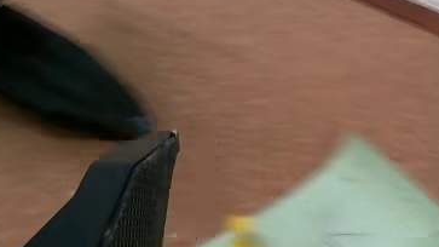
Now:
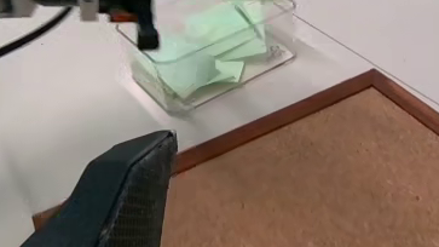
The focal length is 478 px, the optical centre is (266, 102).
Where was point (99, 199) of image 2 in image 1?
on the gripper
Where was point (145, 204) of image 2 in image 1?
on the gripper
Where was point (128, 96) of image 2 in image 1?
out of view
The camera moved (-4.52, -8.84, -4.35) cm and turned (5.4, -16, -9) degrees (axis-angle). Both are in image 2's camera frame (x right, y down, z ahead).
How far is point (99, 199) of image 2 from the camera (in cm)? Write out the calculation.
Same point in image 1: it moves with the camera, so can't triangulate
Depth: about 7.0 cm
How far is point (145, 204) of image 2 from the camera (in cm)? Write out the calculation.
Same point in image 1: it moves with the camera, so can't triangulate
Depth: about 8.0 cm
